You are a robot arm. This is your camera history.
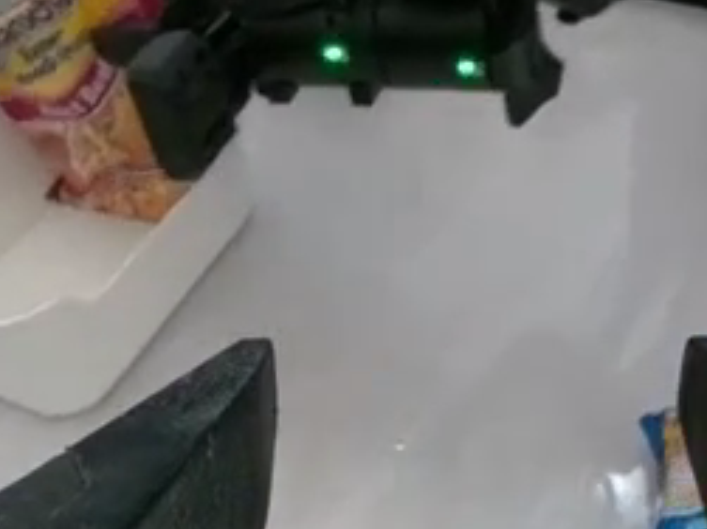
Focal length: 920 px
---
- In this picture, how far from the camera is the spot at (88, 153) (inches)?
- 20.3 inches
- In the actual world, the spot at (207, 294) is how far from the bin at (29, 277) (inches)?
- 4.2 inches
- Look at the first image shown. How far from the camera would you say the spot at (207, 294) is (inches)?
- 20.1 inches
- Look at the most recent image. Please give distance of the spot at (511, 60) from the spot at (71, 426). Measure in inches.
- 10.9 inches
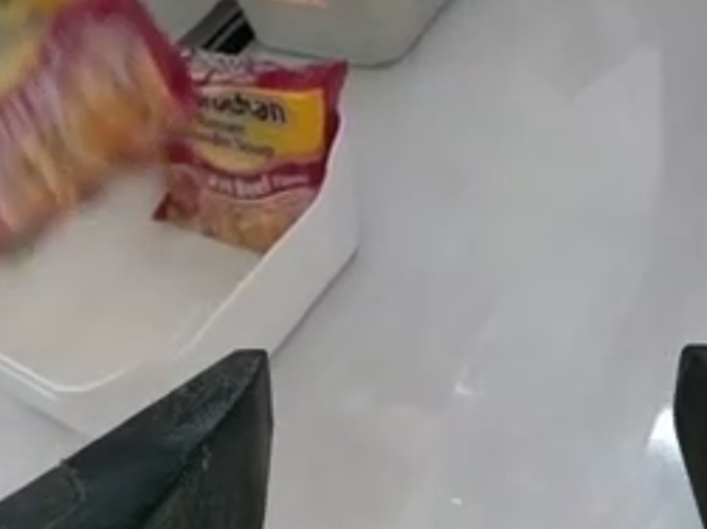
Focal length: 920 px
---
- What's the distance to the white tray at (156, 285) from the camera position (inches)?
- 20.3 inches
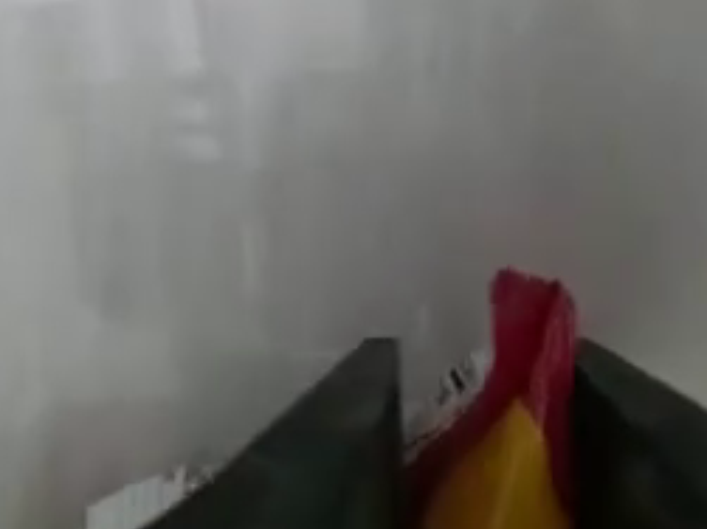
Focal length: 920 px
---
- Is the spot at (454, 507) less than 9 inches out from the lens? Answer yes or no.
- yes
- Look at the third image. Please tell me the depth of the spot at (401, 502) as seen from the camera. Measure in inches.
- 3.8 inches
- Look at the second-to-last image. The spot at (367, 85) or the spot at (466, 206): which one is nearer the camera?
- the spot at (466, 206)
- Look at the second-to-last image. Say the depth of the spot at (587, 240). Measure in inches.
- 18.5 inches
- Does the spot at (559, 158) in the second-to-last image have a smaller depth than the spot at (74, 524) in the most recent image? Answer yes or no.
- no
